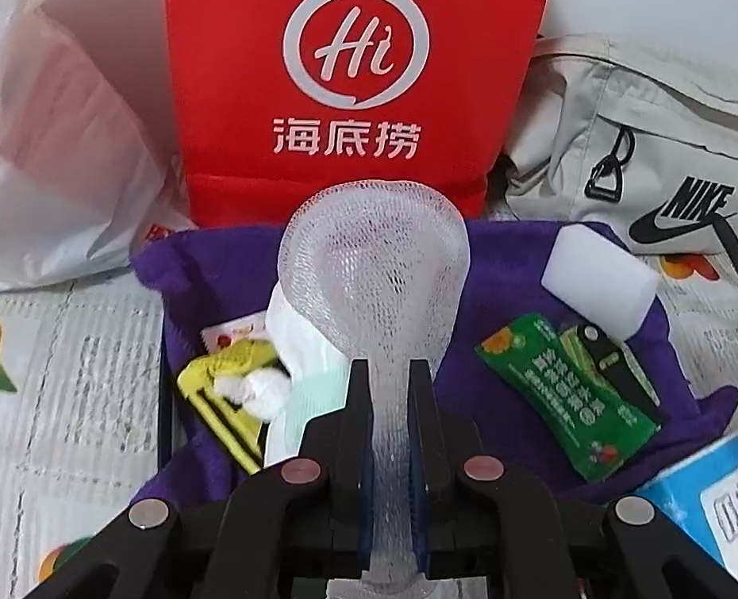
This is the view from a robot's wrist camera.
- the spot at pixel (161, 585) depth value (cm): 5.6
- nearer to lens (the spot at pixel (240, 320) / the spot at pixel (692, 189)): spot at pixel (240, 320)
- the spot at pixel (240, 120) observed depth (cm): 28.6
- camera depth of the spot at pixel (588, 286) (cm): 31.6
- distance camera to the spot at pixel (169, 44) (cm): 24.1
